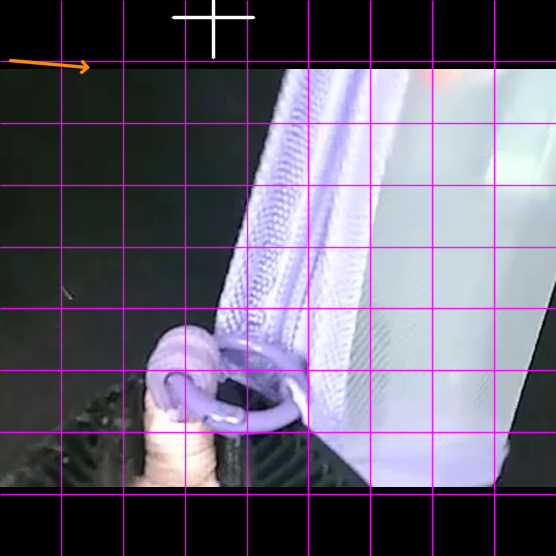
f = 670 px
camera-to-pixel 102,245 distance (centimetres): 21.6
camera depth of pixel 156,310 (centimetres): 22.3
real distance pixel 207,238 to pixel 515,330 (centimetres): 11.6
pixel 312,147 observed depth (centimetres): 12.6
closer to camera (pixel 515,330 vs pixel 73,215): pixel 73,215
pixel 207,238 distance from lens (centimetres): 22.3
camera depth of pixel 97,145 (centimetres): 21.1
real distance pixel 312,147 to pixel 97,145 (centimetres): 10.7
